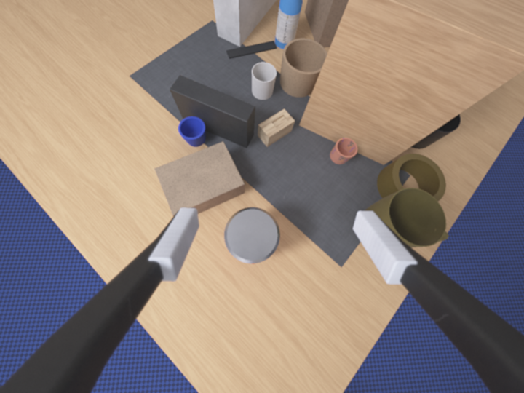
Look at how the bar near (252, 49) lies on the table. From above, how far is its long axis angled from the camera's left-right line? about 20°
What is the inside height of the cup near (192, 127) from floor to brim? about 3 cm
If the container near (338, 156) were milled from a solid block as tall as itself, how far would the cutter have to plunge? about 3 cm
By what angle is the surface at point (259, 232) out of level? about 0°
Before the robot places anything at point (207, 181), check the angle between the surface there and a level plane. about 0°
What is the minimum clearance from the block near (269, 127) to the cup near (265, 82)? about 6 cm
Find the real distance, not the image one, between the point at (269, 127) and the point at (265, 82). about 9 cm
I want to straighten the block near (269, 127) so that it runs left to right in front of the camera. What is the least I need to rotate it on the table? about 37°
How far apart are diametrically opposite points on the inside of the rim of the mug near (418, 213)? about 8 cm
